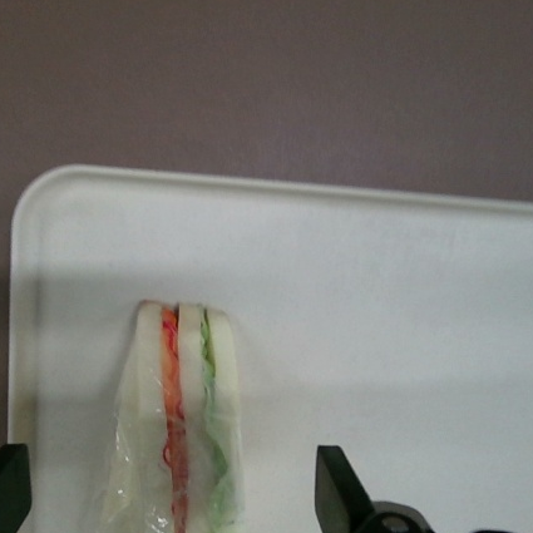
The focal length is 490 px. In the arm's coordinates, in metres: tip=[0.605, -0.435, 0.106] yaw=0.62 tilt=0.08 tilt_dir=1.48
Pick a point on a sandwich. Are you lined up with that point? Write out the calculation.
Sandwich: pixel (183, 447)
Where the gripper would land: (178, 398)
Error right in the picture ≈ 0.001 m
Error up in the picture ≈ -0.017 m
Picture right, in the arm's axes = (cos(yaw), sin(yaw)) = (cos(0.62), sin(0.62)) = (0.814, 0.581)
Picture up, in the arm's axes = (-sin(yaw), cos(yaw)) = (-0.581, 0.814)
Move = error right × picture right + error up × picture up = 0.001 × (0.814, 0.581) + (-0.017) × (-0.581, 0.814) = (0.011, -0.013) m
Goal = tip + move = (0.605, -0.435) + (0.011, -0.013) = (0.616, -0.448) m
Length of the move = √(0.011² + (-0.013)²) = 0.017 m
Lined up (within 0.02 m)? 0.017 < 0.02, so yes
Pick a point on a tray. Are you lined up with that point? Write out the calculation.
Tray: pixel (409, 315)
Where the gripper would land: (178, 398)
Error right in the picture ≈ 0.128 m
Error up in the picture ≈ 0.029 m
Picture right, in the arm's axes = (cos(yaw), sin(yaw)) = (cos(0.62), sin(0.62)) = (0.814, 0.581)
Picture up, in the arm's axes = (-sin(yaw), cos(yaw)) = (-0.581, 0.814)
Move = error right × picture right + error up × picture up = 0.128 × (0.814, 0.581) + 0.029 × (-0.581, 0.814) = (0.087, 0.098) m
Goal = tip + move = (0.605, -0.435) + (0.087, 0.098) = (0.692, -0.337) m
Length of the move = √(0.087² + 0.098²) = 0.131 m
Lined up (within 0.02 m)? 0.131 ≥ 0.02, so no
